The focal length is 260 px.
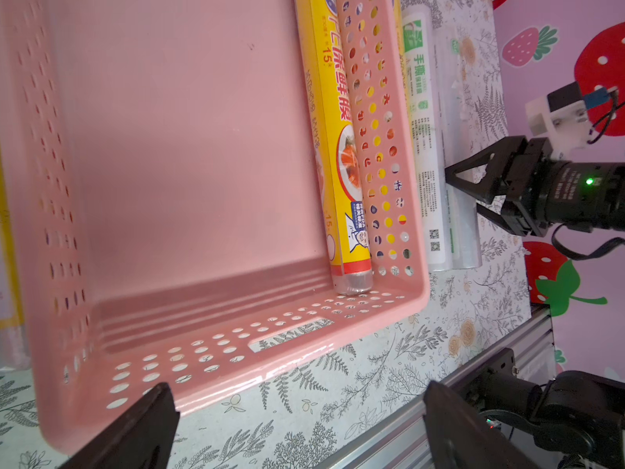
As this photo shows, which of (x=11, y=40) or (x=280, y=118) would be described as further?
(x=280, y=118)

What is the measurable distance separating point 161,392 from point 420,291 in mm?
205

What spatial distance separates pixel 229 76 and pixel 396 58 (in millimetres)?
149

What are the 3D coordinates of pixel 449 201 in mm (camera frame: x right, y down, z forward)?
(181, -40, 354)

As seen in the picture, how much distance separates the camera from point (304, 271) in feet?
0.855

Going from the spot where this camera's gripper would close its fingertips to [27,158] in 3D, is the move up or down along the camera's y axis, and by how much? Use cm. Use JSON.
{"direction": "up", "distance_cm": 8.3}

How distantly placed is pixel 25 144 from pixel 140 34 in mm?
142

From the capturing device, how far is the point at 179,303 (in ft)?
0.658

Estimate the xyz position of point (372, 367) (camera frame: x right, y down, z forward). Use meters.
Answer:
(0.068, 0.143, 0.297)

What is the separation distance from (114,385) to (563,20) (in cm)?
81.5

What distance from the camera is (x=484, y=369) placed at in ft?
1.325

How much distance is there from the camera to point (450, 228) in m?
0.349

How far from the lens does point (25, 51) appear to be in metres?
0.124

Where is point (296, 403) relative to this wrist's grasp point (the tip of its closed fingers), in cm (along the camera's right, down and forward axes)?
(-1.2, 9.7, 15.0)

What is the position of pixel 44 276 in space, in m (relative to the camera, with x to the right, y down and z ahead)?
(-0.113, 0.016, 0.106)

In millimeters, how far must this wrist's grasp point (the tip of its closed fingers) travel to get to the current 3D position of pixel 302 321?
109

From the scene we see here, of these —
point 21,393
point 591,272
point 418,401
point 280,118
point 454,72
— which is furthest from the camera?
point 591,272

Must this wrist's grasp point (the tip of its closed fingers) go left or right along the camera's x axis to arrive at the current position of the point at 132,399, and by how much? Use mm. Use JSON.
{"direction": "left", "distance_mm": 85}

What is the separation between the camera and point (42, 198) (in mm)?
116

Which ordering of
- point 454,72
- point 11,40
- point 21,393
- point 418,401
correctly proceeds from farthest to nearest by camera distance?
point 454,72 > point 418,401 > point 21,393 > point 11,40

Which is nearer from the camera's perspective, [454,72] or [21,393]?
[21,393]

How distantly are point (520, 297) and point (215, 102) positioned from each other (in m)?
0.594

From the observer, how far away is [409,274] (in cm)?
24.0

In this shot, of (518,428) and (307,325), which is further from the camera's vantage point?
(518,428)

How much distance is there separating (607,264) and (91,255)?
2.466 feet

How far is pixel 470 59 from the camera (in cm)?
47.1

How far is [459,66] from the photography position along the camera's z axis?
0.446 metres
